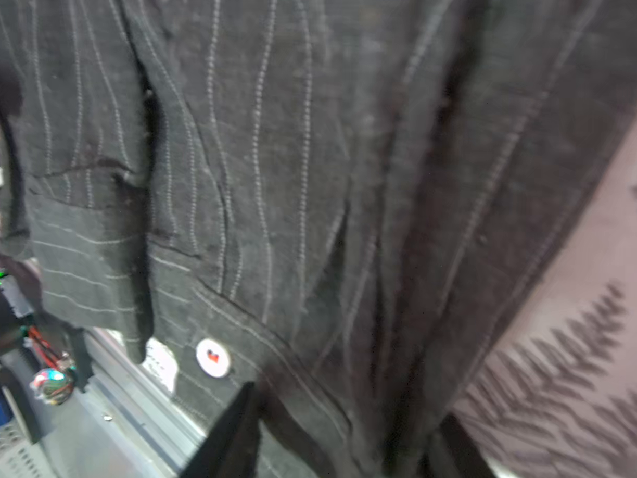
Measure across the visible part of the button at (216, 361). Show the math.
Actual size ≈ 1.3 cm
Opposite edges: (198, 343), (227, 373)
Size in the image = √((227 − 198)² + (373 − 343)²) = 42 px
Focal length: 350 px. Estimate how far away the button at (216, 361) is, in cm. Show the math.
Distance from the camera = focal length × actual size / size in the image = 350 × 1.3 / 42 = 10.8 cm
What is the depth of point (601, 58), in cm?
5.1
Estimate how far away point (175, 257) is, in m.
0.113
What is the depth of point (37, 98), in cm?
11.0
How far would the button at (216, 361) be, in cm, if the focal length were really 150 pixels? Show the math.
Distance from the camera = focal length × actual size / size in the image = 150 × 1.3 / 42 = 4.6 cm
